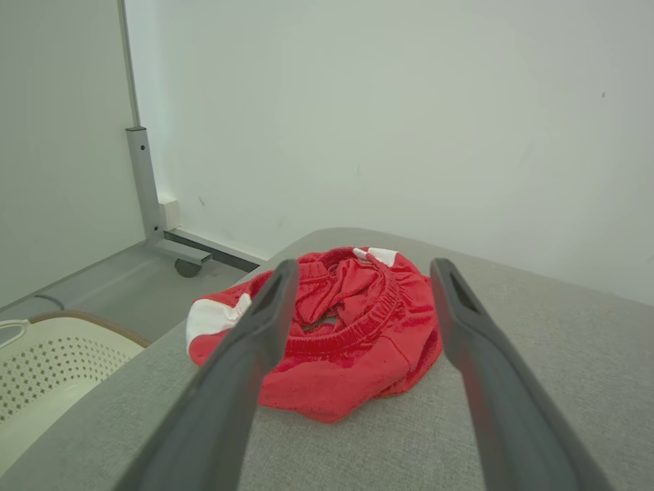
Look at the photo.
closer to camera: the point at (178, 93) or the point at (67, 195)? Answer in a sentence. Answer: The point at (67, 195) is nearer the lens.
Say the depth of the point at (480, 215). (Unit: cm) Tell me briefly. Answer: Depth: 61.0 cm.
Which is closer to where the photo was taken from, the point at (462, 182) or the metal post? Tell me briefly. Answer: Should be the point at (462, 182).
